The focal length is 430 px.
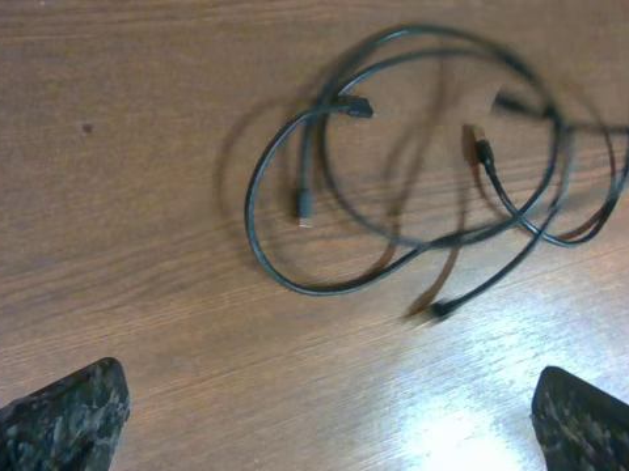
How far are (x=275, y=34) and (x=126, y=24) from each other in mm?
97

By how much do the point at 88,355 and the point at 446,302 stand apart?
255 mm

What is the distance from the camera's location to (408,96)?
0.332m

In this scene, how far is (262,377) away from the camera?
29.7 centimetres

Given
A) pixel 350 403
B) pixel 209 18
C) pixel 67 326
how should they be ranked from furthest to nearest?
pixel 350 403 > pixel 209 18 > pixel 67 326

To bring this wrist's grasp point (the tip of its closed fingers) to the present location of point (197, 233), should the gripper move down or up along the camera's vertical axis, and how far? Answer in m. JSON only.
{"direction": "up", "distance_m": 0.035}

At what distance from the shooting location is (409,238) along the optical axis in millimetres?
329

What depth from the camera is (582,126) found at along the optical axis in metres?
0.380

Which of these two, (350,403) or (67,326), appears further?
(350,403)

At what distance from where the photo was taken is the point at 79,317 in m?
0.268

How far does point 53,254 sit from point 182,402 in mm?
123

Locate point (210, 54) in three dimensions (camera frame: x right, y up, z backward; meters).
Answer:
(-0.070, 0.123, -0.293)

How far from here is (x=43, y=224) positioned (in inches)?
10.41

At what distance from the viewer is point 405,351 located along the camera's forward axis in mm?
326

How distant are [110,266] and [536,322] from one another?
13.32 inches

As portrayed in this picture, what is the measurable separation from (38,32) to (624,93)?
0.487 metres

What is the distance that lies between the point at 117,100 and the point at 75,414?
0.246 meters

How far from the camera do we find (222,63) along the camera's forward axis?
295 millimetres

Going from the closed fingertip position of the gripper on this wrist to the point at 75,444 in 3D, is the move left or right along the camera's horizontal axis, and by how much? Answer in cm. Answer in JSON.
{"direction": "left", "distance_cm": 4.8}

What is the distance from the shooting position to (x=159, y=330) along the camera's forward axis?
0.919ft

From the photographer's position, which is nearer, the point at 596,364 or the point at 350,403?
the point at 350,403

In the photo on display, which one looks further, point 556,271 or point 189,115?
point 556,271

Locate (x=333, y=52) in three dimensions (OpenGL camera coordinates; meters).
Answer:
(0.014, 0.136, -0.317)

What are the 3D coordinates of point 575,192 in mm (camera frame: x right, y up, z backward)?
(240, 39, -375)

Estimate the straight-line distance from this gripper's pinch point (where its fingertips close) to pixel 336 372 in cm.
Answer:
22.6

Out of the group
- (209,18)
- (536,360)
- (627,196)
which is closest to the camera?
(209,18)

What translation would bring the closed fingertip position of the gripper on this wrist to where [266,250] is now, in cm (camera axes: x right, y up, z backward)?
(-3.8, 2.3, -20.5)
